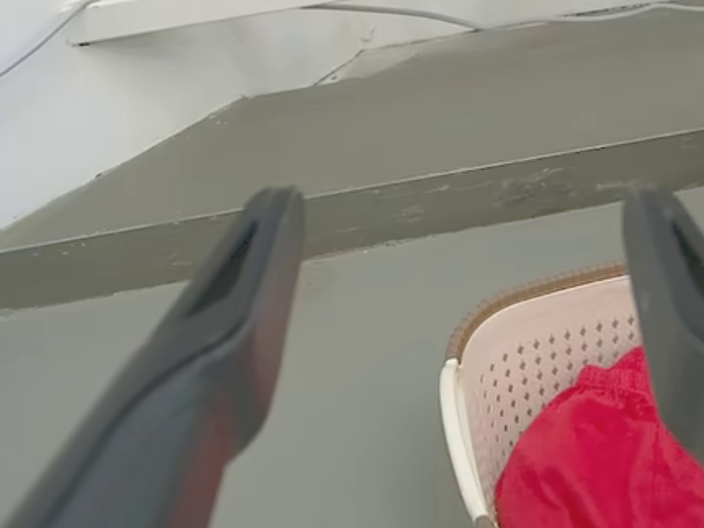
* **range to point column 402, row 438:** 26.1 in.
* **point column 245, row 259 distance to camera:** 3.8 in.
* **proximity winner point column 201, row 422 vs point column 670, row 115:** Point column 201, row 422.
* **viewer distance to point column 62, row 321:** 33.6 in.
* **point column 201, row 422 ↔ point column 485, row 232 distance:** 30.2 in.
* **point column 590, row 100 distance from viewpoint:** 33.8 in.
